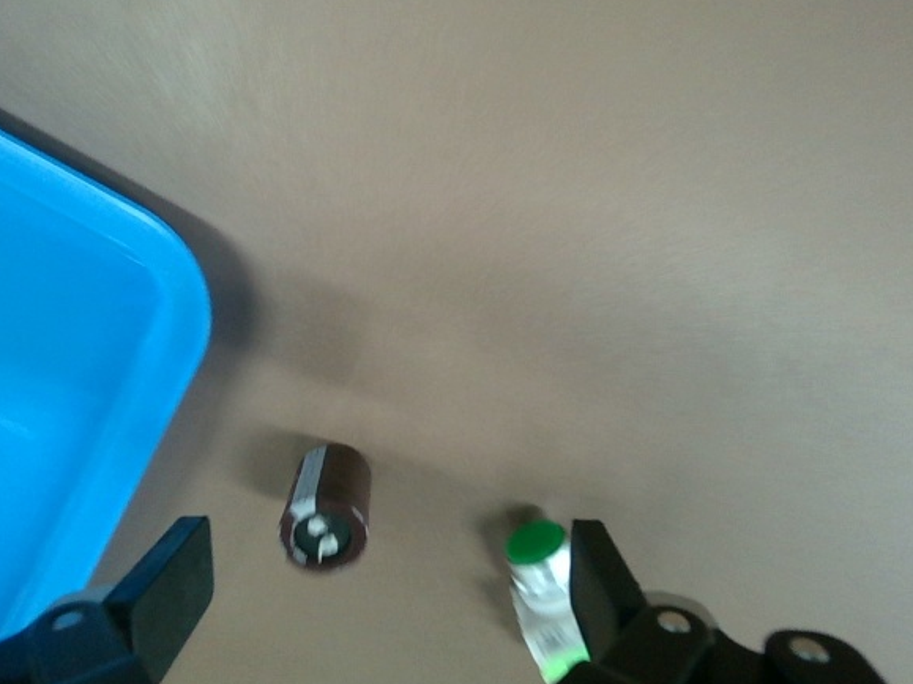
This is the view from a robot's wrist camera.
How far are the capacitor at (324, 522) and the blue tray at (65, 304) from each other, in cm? ~12 centimetres
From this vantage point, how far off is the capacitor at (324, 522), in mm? Roughly 199 millimetres from the viewpoint.
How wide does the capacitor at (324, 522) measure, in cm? The capacitor at (324, 522): about 3 centimetres.
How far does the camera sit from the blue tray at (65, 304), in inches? Roughly 9 inches from the viewpoint.
